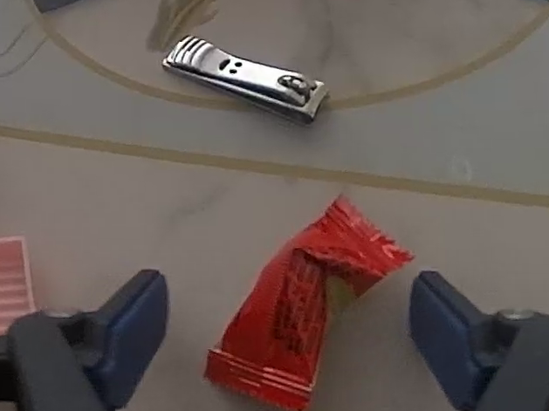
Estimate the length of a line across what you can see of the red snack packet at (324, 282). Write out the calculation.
True span ≈ 5.1 cm
Endpoints: (244, 395), (368, 220)
Apparent span = √((368 − 244)² + (395 − 220)²) = 214 px
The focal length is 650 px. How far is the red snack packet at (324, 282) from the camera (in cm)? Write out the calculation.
Distance from the camera = focal length × true span ÷ apparent span = 650 × 5.1 ÷ 214 = 15.5 cm
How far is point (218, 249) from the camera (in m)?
0.18
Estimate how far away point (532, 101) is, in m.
0.20
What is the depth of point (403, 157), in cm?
19.1
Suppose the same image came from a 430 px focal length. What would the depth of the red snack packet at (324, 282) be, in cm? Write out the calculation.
Distance from the camera = focal length × true span ÷ apparent span = 430 × 5.1 ÷ 214 = 10.2 cm
